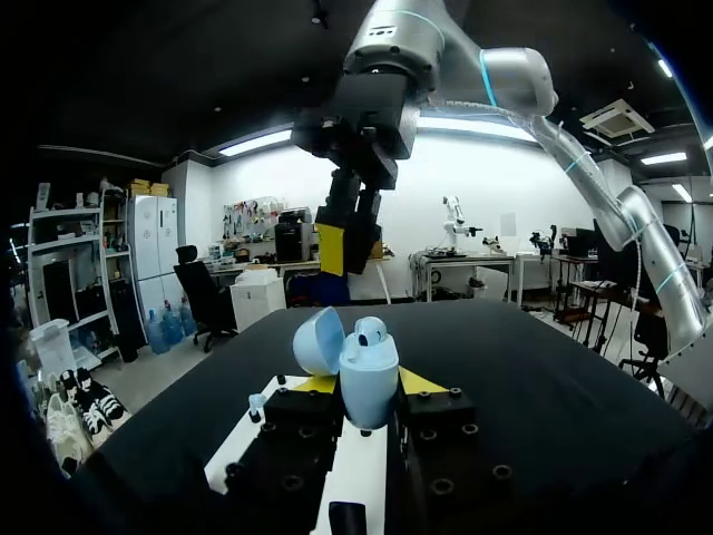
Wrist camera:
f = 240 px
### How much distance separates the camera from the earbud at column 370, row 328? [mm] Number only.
106

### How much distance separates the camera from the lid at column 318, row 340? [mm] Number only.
93

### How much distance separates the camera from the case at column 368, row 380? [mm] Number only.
88

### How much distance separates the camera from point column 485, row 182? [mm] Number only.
2858

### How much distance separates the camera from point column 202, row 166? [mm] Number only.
2801

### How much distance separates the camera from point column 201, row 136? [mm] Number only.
2429

